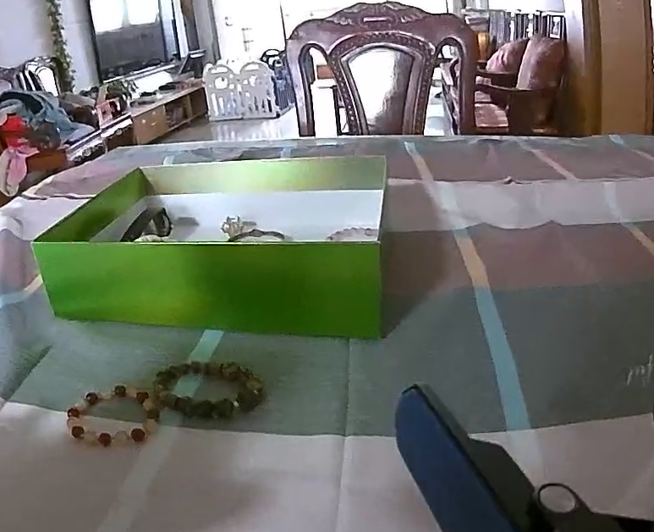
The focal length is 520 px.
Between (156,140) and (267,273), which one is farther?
(156,140)

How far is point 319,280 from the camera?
34.8 cm

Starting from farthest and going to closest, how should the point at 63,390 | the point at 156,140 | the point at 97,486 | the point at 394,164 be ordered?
the point at 156,140 → the point at 394,164 → the point at 63,390 → the point at 97,486

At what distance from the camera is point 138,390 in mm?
320

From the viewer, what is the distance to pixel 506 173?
66.4cm

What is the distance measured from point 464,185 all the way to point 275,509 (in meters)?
0.473

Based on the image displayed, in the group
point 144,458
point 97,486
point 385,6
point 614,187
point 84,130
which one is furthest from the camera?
point 84,130

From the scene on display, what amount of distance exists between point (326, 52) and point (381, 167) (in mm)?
732

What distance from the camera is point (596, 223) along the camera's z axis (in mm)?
513

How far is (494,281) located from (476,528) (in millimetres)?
361

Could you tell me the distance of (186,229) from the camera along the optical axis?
55.4 cm

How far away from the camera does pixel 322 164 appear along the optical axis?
0.520 m

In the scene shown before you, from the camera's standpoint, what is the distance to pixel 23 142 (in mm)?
2796

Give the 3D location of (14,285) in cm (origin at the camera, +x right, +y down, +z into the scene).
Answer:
(-30.9, 2.3, 45.5)

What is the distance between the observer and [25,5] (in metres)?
3.126

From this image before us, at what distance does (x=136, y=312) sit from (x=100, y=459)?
14.6 centimetres

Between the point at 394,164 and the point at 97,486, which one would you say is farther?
the point at 394,164

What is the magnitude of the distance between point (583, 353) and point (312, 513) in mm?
217

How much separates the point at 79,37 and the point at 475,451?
4634mm

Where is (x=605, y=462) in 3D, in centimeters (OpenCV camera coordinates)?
(16.2, 10.6, 24.7)

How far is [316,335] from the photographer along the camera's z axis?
37.0cm

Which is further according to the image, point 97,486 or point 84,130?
point 84,130

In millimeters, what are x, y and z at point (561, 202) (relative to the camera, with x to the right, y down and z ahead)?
(277, -69, 560)
